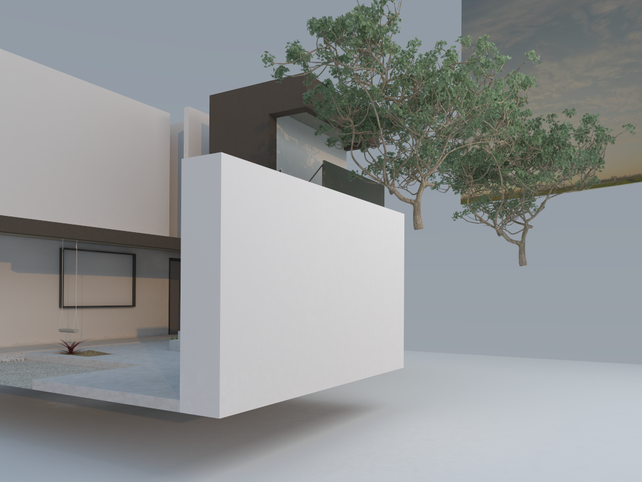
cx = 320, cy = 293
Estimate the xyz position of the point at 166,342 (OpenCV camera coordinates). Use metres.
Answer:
(-3.20, 1.01, 11.47)

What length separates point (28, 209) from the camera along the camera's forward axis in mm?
11243

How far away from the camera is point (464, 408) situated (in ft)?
28.1

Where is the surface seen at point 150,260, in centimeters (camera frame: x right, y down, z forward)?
(-430, -84, 1398)

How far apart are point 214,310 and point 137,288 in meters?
9.39

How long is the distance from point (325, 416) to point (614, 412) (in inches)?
172

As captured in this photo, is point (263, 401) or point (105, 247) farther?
point (105, 247)

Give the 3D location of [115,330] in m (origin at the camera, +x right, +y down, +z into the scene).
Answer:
(-4.85, 0.87, 13.07)

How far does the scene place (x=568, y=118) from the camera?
64.9 ft

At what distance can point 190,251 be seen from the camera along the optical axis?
5090 millimetres

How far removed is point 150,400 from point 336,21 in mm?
6116

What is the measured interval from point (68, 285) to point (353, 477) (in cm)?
906

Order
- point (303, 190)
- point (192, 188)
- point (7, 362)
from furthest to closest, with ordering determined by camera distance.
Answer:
point (7, 362) → point (303, 190) → point (192, 188)

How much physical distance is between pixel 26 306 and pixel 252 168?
8.09 m

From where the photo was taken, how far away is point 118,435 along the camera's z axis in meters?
6.83

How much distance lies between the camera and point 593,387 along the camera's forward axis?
1068cm

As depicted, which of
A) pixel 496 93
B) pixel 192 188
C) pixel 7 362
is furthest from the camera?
pixel 496 93

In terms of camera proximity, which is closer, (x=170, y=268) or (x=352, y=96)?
(x=352, y=96)

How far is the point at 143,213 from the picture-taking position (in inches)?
543

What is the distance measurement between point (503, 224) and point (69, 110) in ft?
37.5

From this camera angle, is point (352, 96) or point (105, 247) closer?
point (352, 96)

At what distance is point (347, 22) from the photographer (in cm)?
811

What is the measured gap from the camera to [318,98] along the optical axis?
12.2m
